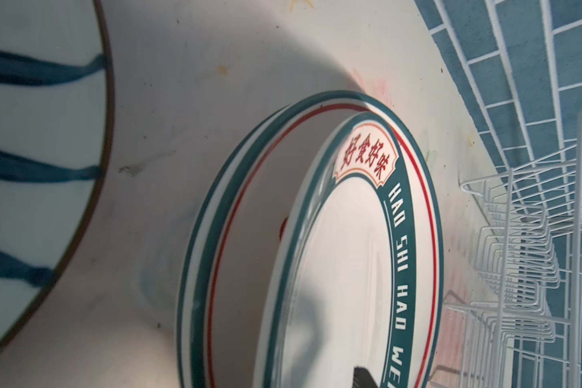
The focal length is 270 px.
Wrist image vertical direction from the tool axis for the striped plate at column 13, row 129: Up
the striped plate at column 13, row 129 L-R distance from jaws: Left 82mm
